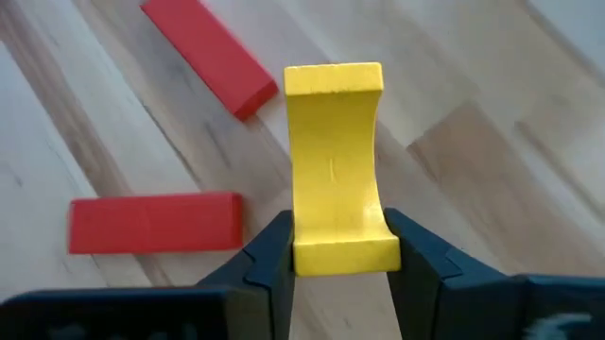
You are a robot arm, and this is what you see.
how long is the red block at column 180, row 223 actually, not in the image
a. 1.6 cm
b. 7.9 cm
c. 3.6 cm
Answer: b
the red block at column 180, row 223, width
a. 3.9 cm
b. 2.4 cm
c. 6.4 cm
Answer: b
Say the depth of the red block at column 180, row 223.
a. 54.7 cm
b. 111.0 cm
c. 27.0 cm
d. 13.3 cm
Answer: d
